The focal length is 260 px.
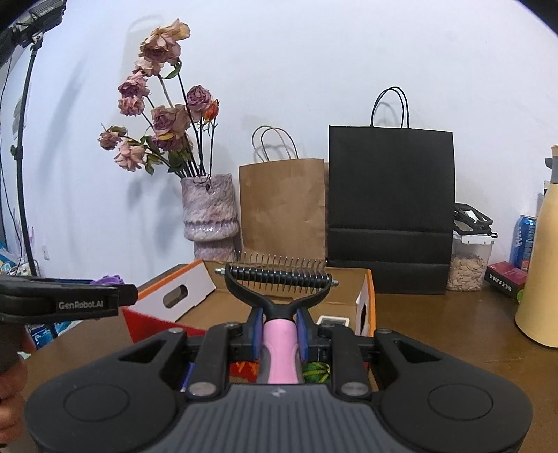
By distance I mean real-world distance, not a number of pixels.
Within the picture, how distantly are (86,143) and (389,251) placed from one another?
3.709ft

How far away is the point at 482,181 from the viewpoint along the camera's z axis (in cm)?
46.7

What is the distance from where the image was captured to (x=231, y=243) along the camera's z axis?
0.62 meters

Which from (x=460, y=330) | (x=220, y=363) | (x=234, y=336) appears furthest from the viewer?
(x=460, y=330)

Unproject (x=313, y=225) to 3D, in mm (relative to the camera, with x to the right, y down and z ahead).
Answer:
(71, -57, 543)

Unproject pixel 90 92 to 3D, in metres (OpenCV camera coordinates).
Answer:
(-0.787, -0.664, 0.700)

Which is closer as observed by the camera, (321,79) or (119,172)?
(321,79)

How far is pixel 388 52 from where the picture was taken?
1.448 feet

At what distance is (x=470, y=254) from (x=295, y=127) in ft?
1.59

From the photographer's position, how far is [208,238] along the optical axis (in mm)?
563

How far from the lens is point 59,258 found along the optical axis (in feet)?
3.39

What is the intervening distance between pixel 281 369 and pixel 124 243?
93.5 cm

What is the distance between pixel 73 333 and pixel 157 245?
0.46 m

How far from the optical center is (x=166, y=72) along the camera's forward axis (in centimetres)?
59.9

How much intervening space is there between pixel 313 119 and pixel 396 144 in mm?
218

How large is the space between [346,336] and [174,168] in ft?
1.89

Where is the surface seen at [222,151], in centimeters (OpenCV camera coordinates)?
(-14.9, -26.3, 63.0)

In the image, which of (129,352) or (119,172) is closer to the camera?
(129,352)

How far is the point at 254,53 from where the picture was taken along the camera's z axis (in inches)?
20.76

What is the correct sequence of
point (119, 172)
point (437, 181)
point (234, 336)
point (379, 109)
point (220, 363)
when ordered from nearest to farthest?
1. point (220, 363)
2. point (234, 336)
3. point (437, 181)
4. point (379, 109)
5. point (119, 172)

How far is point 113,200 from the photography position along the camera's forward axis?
792 millimetres

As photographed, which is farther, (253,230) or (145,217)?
(145,217)

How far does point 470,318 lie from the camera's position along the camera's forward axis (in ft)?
1.16
